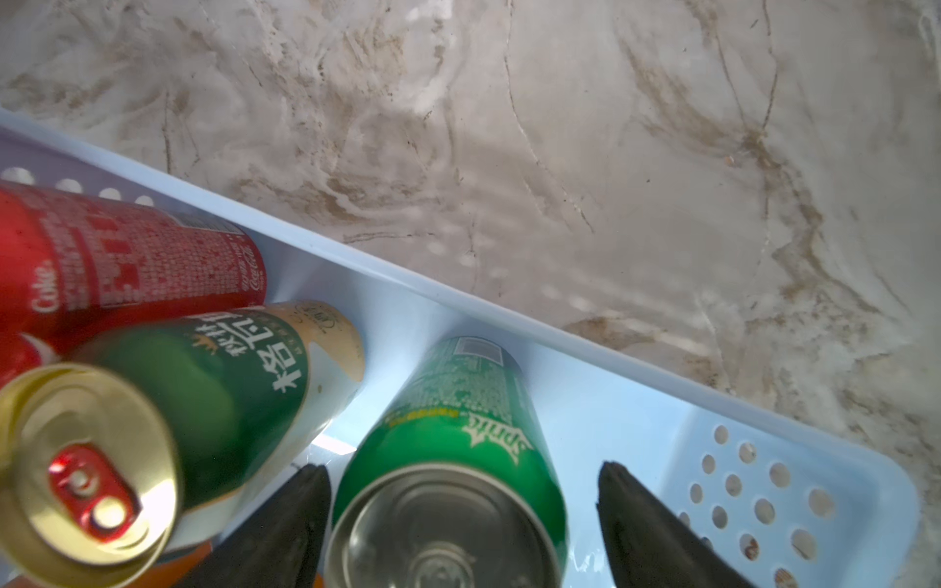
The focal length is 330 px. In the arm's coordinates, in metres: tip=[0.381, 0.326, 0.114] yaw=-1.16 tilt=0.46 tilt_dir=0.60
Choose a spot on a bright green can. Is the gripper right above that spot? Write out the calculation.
Bright green can: at (447, 422)
Going straight down, the gripper lands at: (465, 481)
Error right in the image ~ -0.004 m
Error up in the image ~ 0.019 m
Image right, in the arm's axes = (cos(yaw), sin(yaw)) = (cos(-1.16), sin(-1.16)) = (0.399, -0.917)
Image up, in the arm's axes = (-sin(yaw), cos(yaw)) = (0.917, 0.399)
Move = error right * image right + error up * image up = -0.004 * (0.399, -0.917) + 0.019 * (0.917, 0.399) = (0.016, 0.011) m
Target = tip + move = (0.381, 0.326) + (0.016, 0.011) = (0.397, 0.337) m
Length of the move = sqrt(0.016**2 + 0.011**2) = 0.019 m
Lined up (within 0.02 m)? 0.019 < 0.02, so yes
